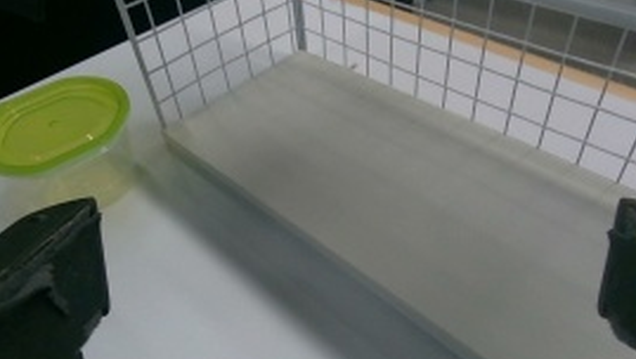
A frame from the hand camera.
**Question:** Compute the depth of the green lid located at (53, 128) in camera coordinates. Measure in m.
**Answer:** 0.338

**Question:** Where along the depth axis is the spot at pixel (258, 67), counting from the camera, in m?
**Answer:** 0.477

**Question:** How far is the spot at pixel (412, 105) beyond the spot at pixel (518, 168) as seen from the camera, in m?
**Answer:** 0.058

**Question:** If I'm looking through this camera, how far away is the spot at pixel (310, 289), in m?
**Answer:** 0.298

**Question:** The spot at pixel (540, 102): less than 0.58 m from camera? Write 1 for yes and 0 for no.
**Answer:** 1

